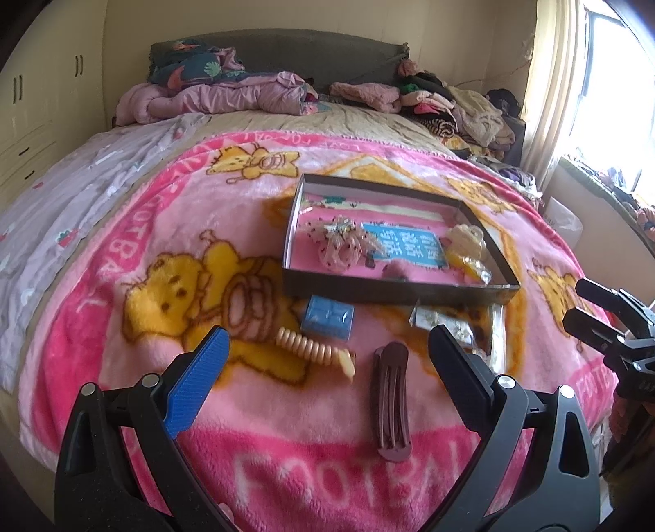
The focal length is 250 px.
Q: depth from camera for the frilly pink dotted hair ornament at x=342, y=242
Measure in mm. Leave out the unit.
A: 290
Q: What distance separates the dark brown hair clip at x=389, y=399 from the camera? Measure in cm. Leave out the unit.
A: 18.2
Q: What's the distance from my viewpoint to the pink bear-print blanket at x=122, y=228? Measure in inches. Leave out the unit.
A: 11.8
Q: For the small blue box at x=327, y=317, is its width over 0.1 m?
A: no
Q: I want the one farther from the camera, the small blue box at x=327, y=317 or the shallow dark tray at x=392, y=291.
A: shallow dark tray
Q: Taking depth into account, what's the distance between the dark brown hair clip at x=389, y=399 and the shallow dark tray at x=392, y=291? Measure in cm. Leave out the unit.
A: 10.9
